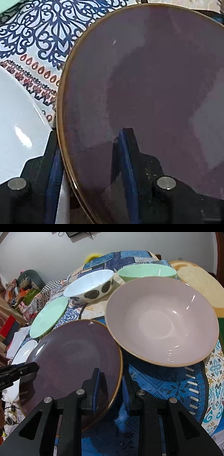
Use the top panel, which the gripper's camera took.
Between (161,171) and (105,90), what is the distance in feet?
0.20

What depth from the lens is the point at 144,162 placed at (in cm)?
9.6

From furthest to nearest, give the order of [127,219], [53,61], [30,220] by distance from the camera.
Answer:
1. [53,61]
2. [127,219]
3. [30,220]

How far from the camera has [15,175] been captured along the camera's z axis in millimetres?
130

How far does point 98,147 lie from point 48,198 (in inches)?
1.72

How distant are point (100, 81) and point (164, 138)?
0.166 ft

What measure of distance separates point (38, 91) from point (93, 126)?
0.168 ft

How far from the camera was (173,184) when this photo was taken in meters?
0.08

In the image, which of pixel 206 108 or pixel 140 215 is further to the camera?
pixel 206 108

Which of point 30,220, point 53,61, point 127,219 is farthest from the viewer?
point 53,61

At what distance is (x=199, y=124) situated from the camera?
15.7 cm

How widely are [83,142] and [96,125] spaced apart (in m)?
0.01

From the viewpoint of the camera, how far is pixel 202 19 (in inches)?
7.21

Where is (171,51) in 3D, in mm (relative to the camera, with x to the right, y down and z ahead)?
(43, -42, 168)

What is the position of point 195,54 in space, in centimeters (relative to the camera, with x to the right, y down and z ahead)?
(6.4, -4.2, 17.6)

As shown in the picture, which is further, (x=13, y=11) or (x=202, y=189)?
(x=13, y=11)

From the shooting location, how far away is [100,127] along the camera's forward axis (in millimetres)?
126

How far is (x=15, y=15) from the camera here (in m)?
0.17

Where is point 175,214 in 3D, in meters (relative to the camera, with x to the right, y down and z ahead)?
(0.020, 0.032, 0.069)

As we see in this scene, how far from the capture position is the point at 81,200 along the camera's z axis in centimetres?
10.0

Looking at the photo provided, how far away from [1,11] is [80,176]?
12.9 centimetres

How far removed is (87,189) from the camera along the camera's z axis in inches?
4.09

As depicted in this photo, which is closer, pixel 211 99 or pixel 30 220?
pixel 30 220
